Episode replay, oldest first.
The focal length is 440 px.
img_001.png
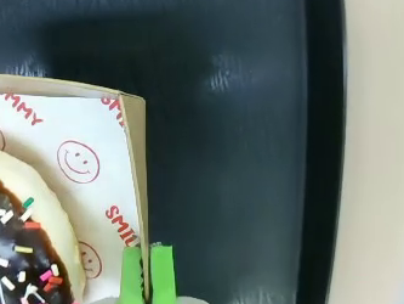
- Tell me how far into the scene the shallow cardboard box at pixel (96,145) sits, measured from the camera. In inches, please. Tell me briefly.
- Close to 5.9 inches.
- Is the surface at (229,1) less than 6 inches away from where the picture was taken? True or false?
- False.
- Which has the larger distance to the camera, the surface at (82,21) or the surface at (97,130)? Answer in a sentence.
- The surface at (82,21) is more distant.
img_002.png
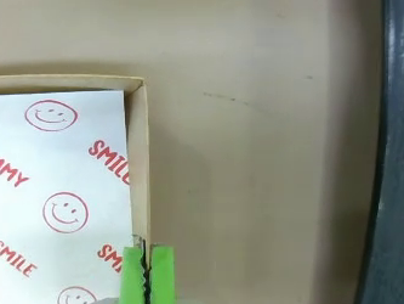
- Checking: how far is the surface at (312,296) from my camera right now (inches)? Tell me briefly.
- Roughly 7.5 inches from the viewpoint.
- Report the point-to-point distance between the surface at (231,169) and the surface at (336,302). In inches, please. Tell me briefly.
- Roughly 3.4 inches.
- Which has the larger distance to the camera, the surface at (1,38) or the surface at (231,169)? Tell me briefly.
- Probably the surface at (231,169).
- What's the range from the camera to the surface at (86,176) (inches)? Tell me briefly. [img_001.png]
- About 6.0 inches.
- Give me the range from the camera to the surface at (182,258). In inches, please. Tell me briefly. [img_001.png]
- Maybe 12.8 inches.
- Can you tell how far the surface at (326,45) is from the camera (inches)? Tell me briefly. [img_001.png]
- Somewhere near 10.7 inches.
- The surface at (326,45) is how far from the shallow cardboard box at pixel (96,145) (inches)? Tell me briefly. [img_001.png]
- Best guess: 7.2 inches.
